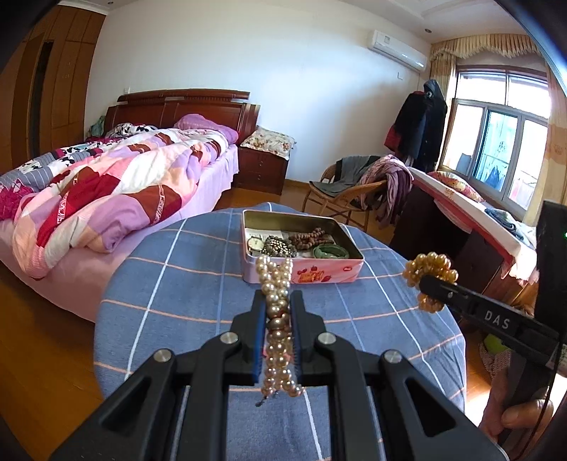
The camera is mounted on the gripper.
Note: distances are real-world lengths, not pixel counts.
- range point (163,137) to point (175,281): 1.6 metres.
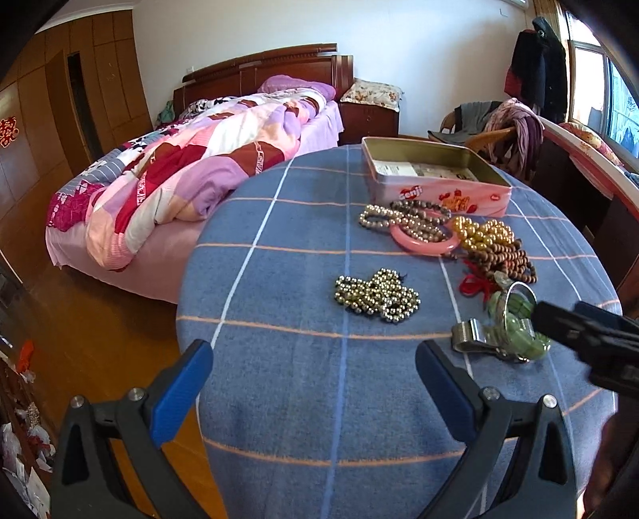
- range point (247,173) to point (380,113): 1.7 metres.
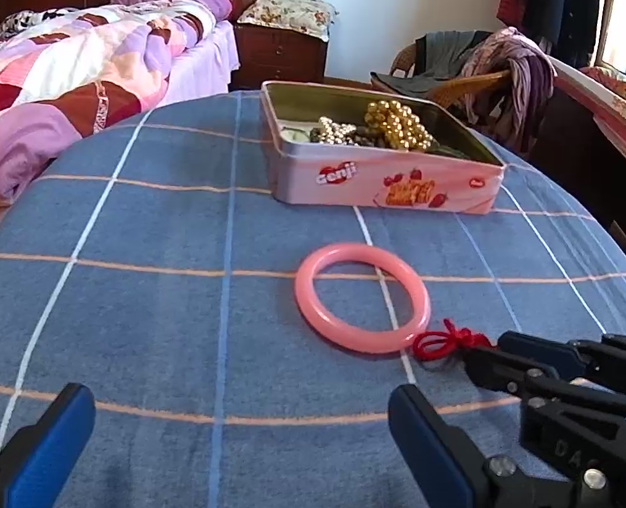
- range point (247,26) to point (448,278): 2.1 metres.
